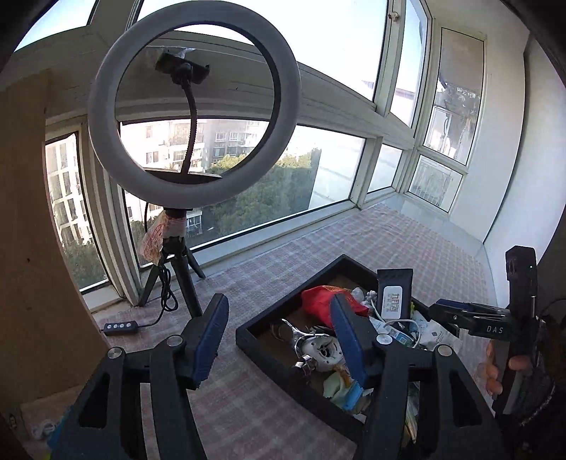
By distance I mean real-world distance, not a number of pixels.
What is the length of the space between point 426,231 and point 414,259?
1.130ft

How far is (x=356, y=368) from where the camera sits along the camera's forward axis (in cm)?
7.0

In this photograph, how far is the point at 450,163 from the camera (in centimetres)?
102.9

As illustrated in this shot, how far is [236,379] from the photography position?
0.859ft

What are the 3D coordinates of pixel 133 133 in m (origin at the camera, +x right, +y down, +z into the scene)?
(-0.205, -0.149, 0.225)

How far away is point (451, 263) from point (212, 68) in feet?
3.022

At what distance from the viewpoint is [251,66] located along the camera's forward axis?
0.235 m

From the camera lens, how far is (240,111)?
0.313 m

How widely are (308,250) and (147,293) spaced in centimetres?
39.7

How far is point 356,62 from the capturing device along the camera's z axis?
0.501 meters

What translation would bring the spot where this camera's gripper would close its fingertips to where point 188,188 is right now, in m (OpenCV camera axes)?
(-0.101, -0.092, 0.090)

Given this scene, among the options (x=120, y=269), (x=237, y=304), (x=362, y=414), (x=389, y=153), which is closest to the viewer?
(x=362, y=414)

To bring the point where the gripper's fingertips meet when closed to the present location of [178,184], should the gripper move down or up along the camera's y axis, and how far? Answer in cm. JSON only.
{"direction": "up", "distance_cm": 9.5}

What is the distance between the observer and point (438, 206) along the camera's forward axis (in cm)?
119.4

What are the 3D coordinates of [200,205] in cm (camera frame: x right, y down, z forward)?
(-9.2, -4.0, 23.5)

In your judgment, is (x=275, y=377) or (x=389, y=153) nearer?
(x=275, y=377)

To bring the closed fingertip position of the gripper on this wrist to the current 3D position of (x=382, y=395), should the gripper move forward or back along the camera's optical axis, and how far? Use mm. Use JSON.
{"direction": "back", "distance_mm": 83}

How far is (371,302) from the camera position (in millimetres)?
392

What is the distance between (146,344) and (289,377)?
22.9 centimetres

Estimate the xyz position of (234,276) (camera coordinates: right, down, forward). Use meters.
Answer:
(-0.093, 0.077, 0.439)

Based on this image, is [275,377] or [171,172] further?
[275,377]

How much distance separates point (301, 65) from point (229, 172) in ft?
1.131

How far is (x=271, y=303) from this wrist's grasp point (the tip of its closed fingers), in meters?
0.281

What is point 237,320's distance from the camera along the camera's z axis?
0.353 meters

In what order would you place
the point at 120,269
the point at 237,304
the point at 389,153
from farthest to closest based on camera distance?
the point at 389,153
the point at 237,304
the point at 120,269

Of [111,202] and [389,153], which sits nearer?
[111,202]
